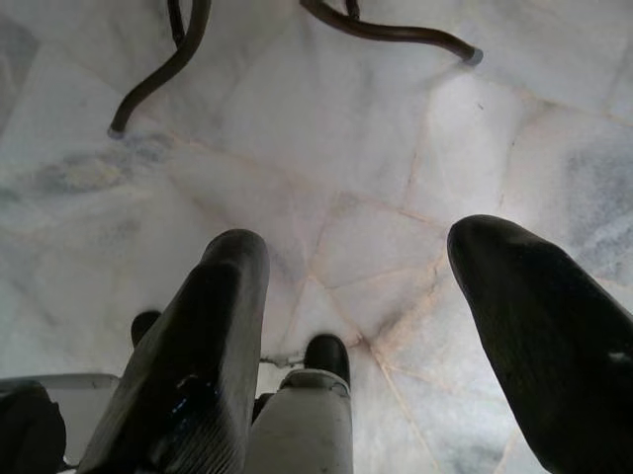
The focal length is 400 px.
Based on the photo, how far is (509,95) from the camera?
0.647 meters

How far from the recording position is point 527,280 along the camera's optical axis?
69 mm

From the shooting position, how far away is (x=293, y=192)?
661 millimetres

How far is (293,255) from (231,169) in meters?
0.180

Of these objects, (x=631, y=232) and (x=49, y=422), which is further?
(x=631, y=232)

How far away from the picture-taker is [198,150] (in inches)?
26.88

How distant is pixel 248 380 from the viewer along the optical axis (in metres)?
0.073

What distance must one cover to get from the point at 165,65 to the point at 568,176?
631 mm

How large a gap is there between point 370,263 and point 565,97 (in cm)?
41.3

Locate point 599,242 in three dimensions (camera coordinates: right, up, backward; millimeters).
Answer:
(439, -14, -618)

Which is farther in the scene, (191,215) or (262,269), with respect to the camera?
(191,215)

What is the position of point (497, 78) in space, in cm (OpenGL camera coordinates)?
(29.4, 25.4, -65.1)

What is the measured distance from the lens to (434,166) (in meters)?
0.646

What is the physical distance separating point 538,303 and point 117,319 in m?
0.721

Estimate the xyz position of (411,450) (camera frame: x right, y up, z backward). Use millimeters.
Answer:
(144, -332, -607)

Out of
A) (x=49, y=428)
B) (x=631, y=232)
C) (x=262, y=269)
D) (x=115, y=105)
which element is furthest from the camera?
(x=115, y=105)

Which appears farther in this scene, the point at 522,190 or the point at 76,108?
the point at 76,108

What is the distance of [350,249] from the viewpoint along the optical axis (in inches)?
25.33

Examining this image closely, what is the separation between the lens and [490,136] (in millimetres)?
644

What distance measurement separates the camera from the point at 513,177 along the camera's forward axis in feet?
2.087

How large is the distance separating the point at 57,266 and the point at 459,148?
70.8 cm

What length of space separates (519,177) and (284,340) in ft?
1.501

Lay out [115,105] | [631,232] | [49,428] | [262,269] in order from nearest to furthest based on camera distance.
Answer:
[262,269]
[49,428]
[631,232]
[115,105]
